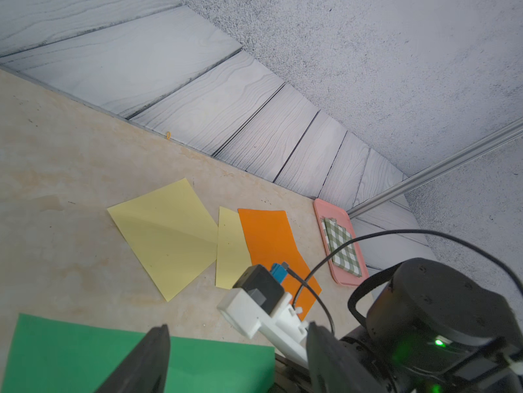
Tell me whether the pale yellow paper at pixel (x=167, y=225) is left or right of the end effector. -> Should be left.
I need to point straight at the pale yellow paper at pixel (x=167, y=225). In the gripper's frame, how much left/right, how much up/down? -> It's 13.0 centimeters left and 14.5 centimeters down in the gripper's frame.
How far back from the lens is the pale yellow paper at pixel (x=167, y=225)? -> About 44.4 centimeters.
